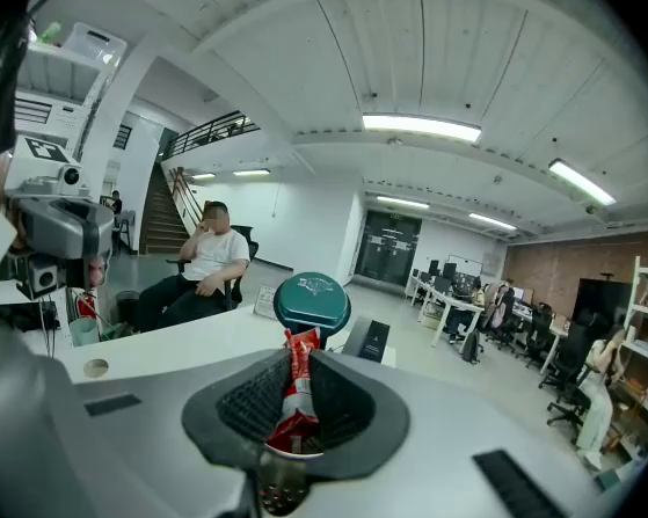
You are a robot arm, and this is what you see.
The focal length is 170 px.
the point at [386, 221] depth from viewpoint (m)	5.4
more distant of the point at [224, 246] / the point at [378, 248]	point at [378, 248]
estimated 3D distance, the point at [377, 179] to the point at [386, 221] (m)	1.8
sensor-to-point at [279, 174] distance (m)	4.2
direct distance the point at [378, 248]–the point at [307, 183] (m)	3.0
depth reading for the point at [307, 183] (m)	4.0
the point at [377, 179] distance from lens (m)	3.9
